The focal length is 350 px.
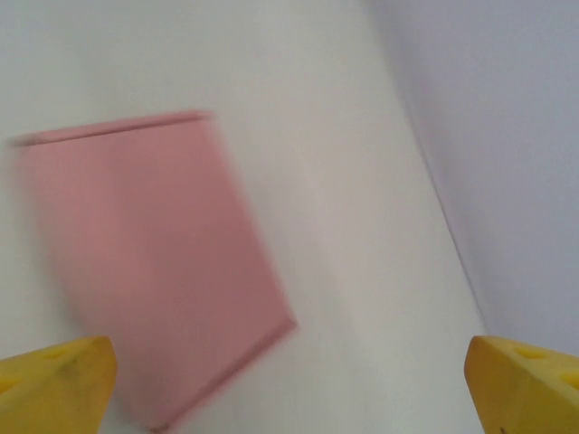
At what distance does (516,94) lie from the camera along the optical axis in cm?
45.8

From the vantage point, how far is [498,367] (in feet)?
0.266

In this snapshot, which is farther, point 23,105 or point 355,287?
point 355,287

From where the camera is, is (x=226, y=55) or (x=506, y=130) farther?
(x=506, y=130)

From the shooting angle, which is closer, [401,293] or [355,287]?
[355,287]

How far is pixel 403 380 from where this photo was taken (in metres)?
0.376

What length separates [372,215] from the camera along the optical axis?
1.321 feet

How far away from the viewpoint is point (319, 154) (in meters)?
0.362

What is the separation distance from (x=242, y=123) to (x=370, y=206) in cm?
18.2

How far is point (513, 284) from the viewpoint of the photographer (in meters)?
0.536

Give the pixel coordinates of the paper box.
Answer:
(155, 272)

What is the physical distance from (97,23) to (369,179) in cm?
29.9

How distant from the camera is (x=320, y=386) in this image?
0.965ft

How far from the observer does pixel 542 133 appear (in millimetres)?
452

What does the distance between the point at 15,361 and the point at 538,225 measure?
0.578 meters

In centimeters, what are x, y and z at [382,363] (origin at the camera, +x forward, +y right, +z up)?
(35.7, 9.3, -14.9)

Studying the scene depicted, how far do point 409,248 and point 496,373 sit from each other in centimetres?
37.4

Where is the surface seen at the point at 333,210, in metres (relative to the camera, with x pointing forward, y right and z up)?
(0.357, 0.043, 0.006)
